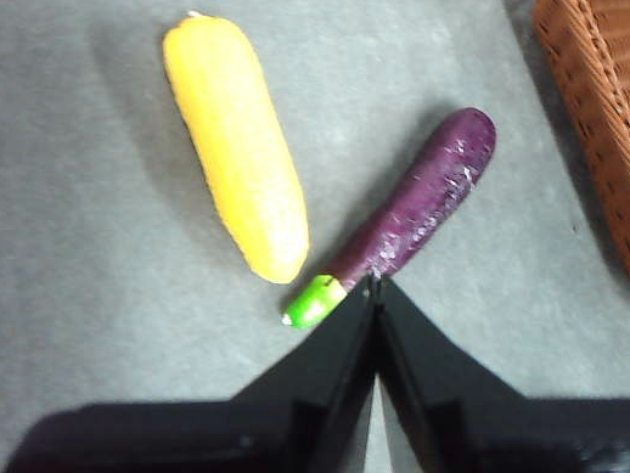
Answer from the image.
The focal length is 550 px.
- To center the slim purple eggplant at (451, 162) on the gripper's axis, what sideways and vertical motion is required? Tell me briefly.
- The gripper should go 4 centimetres right and 3 centimetres down.
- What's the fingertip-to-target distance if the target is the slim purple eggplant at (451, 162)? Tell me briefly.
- The fingertips are 19 centimetres from the slim purple eggplant.
